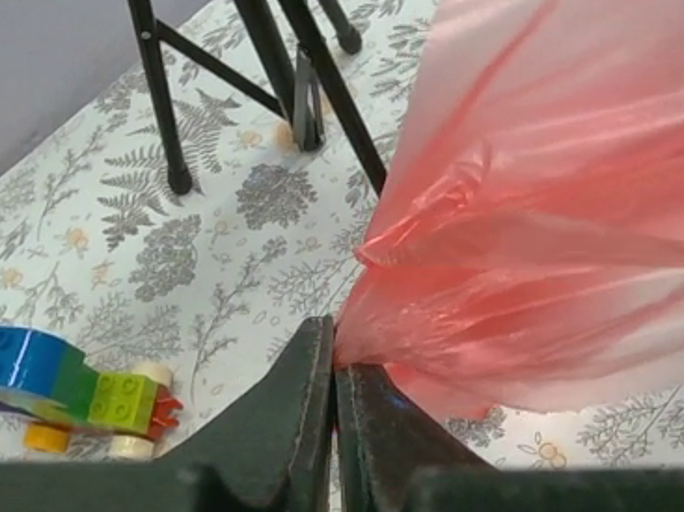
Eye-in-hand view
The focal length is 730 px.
distance camera to pixel (300, 269): 51 cm
closest to lens, pixel (321, 267) or pixel (355, 73): pixel (321, 267)
nearer of pixel (82, 95) and pixel (81, 427): pixel (81, 427)
nearer the camera, pixel (12, 45) or pixel (256, 471): pixel (256, 471)
